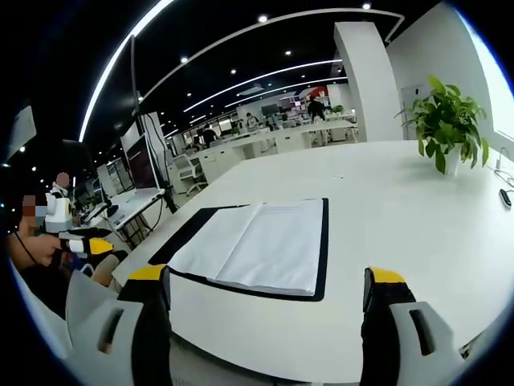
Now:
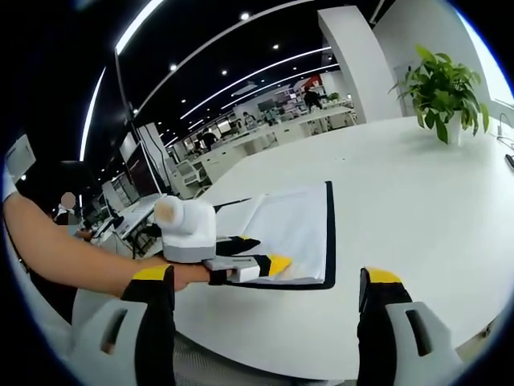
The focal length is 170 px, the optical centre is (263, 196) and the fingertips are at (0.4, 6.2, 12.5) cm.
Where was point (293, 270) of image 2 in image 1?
[286, 281]
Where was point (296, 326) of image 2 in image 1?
[287, 331]
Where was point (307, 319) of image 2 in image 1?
[297, 326]
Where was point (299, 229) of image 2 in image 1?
[293, 242]
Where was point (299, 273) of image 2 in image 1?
[292, 284]
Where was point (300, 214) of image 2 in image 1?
[296, 228]
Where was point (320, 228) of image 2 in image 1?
[313, 243]
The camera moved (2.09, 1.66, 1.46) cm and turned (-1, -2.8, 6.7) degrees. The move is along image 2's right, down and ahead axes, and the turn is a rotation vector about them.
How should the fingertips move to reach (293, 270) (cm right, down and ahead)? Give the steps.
Match in image 1: (286, 281)
Lens distortion: too large to triangulate
Depth ≈ 23.6 cm
Right of the camera ≈ 4.4 cm
Down from the camera ≈ 11.1 cm
Offset = (right, down, depth) - fingertips = (4.4, 11.1, 23.6) - (0.4, 6.2, 12.5) = (4.0, 4.9, 11.1) cm
Between the fingers? no
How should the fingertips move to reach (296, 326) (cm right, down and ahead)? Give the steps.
Match in image 1: (287, 331)
Lens distortion: too large to triangulate
Depth ≈ 16.7 cm
Right of the camera ≈ 4.2 cm
Down from the camera ≈ 16.4 cm
Offset = (right, down, depth) - fingertips = (4.2, 16.4, 16.7) - (0.4, 6.2, 12.5) = (3.8, 10.2, 4.2) cm
Between the fingers? no
